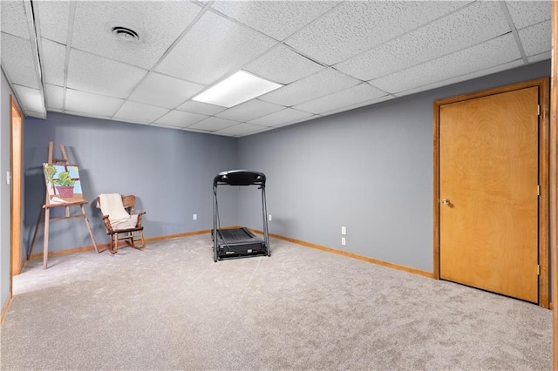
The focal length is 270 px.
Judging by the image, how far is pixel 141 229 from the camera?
4.41m

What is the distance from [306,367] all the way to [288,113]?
11.1 ft

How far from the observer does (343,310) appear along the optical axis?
2363 mm

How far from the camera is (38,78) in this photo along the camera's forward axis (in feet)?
8.66

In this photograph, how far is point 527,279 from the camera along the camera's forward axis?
8.27 feet

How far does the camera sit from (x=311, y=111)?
13.3 feet

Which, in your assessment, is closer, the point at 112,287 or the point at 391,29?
the point at 391,29

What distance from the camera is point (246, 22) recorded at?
1798mm

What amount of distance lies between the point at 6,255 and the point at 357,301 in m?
3.21

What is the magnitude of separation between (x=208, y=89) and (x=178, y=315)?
2361mm

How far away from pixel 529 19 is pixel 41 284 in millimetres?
4961

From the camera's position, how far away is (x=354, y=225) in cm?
398

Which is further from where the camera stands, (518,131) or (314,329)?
(518,131)

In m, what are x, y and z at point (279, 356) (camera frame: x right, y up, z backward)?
(0.00, -1.12, -1.75)

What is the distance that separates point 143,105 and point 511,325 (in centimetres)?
467

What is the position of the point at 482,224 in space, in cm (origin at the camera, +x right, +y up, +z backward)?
(213, -41, -280)

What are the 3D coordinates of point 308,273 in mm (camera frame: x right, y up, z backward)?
(365, -1094, -3338)

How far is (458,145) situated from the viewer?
9.68ft

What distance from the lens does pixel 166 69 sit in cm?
254

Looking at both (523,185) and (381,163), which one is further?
(381,163)

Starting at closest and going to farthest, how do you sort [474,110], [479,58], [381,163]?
[479,58] → [474,110] → [381,163]

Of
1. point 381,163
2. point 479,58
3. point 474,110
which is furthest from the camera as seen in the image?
point 381,163

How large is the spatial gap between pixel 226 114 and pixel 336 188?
211 cm
